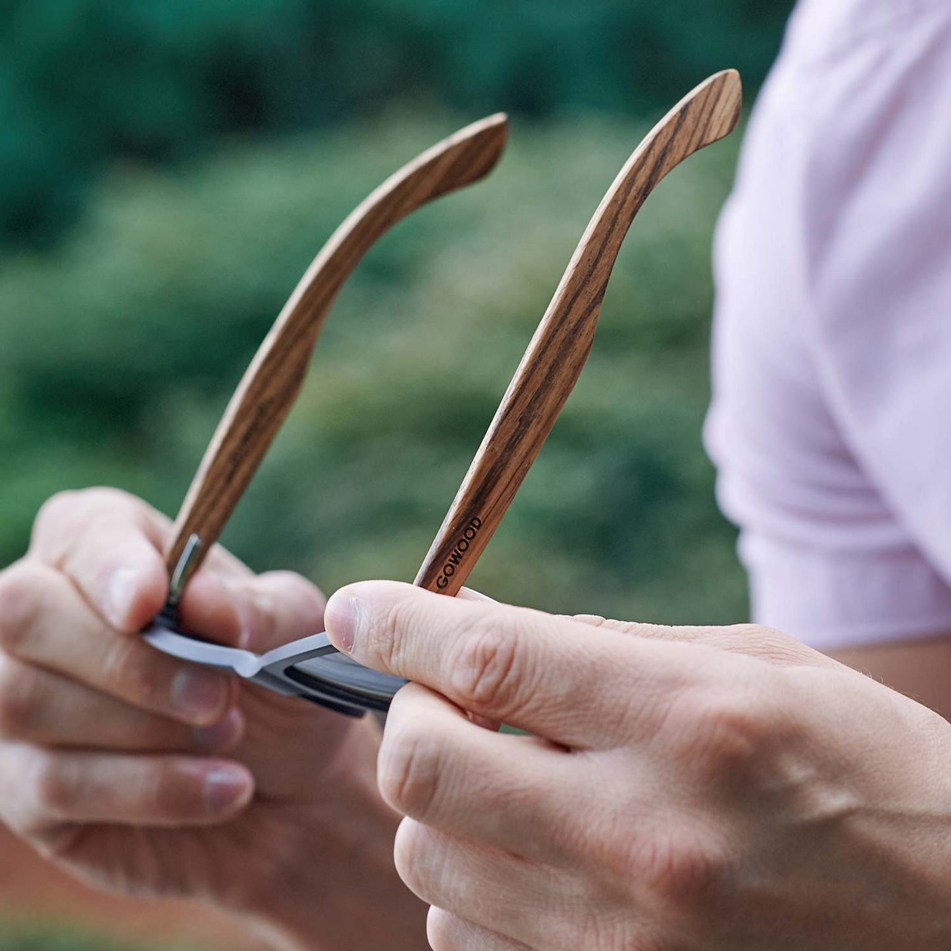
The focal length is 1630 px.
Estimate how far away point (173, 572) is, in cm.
39.9
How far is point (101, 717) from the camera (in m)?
0.42
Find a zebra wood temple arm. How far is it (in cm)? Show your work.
Pixel: (568, 332)
Edges: (431, 587), (728, 70)
Apparent size = √((728 − 431)² + (587 − 70)²) = 596 px
Actual size ≈ 10.6 cm
Depth = focal length × actual size / apparent size = 1630 × 10.6 / 596 = 29.0 cm
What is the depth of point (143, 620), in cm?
38.6
